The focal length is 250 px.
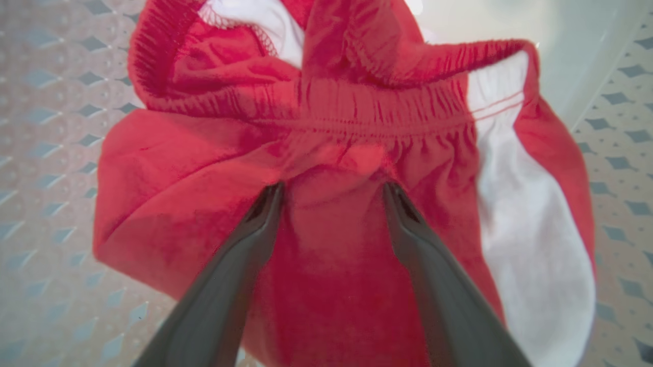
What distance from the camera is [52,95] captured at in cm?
7.8
